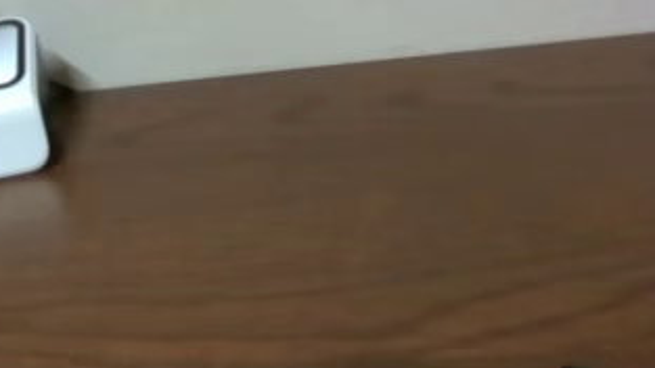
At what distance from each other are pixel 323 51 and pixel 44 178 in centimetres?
26.2

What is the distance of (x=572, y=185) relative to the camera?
427mm

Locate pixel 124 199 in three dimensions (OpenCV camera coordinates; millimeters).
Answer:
(-135, 10, 436)

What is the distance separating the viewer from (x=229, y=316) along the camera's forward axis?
1.114 feet

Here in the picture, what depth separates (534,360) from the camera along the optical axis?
313mm

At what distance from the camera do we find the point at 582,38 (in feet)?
2.00

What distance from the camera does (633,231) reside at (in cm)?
38.7

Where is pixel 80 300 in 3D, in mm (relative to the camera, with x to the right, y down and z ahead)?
(-134, 64, 353)

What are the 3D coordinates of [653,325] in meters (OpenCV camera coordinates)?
(0.141, 0.062, 0.329)

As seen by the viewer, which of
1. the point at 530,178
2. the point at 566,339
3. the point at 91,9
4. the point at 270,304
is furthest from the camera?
the point at 91,9

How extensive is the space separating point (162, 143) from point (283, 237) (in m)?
0.16

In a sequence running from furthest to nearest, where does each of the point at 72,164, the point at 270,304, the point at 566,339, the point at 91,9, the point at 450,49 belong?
the point at 450,49
the point at 91,9
the point at 72,164
the point at 270,304
the point at 566,339

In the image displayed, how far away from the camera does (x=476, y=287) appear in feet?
1.16

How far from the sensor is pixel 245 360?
1.034ft

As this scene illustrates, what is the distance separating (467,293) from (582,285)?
0.05 meters

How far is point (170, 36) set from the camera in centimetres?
57.5

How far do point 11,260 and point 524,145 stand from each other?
332 millimetres

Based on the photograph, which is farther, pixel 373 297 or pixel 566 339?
pixel 373 297

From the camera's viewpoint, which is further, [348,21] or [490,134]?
[348,21]

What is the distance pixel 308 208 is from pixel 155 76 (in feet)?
0.82

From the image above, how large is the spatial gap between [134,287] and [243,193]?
0.10 meters

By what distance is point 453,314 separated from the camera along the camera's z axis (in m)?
0.34

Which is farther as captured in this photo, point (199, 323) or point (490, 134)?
point (490, 134)
